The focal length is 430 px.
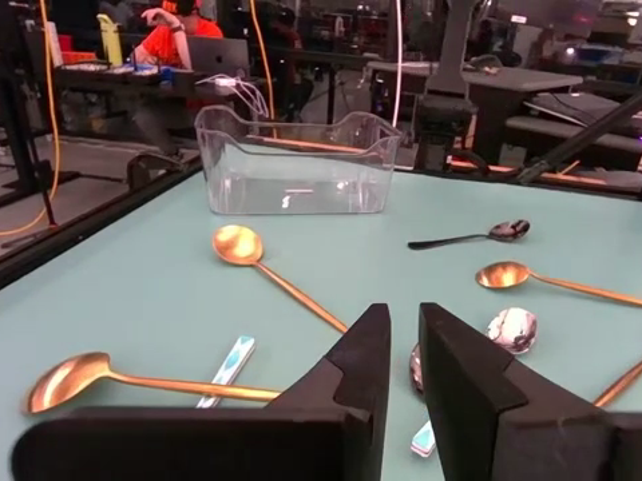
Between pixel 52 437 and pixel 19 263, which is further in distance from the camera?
pixel 19 263

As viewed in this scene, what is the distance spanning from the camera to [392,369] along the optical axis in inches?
13.08

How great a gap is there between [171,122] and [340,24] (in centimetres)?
168.3

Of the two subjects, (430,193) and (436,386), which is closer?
(436,386)

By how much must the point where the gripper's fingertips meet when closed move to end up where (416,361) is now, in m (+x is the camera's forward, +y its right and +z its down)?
(0.216, 0.053, 0.072)

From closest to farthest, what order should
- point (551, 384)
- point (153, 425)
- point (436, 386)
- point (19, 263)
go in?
point (153, 425) → point (551, 384) → point (436, 386) → point (19, 263)

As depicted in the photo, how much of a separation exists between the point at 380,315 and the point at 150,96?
269.7cm

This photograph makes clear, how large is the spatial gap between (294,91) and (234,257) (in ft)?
11.537

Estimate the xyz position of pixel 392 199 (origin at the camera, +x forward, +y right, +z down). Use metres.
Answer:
(0.649, 0.109, -0.061)

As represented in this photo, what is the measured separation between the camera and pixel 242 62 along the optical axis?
97.12 inches

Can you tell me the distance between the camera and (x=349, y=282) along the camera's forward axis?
17.31 inches

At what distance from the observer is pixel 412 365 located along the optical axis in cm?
32.4

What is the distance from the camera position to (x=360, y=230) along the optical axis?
0.552m

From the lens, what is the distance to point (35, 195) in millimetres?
2955

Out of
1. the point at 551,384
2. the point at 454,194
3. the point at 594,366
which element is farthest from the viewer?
the point at 454,194

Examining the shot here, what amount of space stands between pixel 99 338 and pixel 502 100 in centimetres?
100.3

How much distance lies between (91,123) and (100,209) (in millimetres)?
3734

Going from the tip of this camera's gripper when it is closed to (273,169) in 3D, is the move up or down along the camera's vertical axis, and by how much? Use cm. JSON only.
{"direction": "up", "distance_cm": 10.9}

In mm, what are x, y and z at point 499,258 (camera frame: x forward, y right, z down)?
(503, 215, 22)

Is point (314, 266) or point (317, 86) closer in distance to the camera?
point (314, 266)

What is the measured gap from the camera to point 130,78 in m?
2.244

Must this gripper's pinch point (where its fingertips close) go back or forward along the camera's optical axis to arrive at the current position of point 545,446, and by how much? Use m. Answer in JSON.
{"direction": "back", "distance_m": 0.064}

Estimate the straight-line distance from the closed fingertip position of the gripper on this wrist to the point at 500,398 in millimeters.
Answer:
50

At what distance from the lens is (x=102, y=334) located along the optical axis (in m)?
0.356

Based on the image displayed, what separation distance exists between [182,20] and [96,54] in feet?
1.813

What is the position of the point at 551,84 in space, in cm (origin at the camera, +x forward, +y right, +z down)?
(113.8, 63.7, -43.1)

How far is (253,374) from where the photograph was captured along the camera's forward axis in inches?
12.73
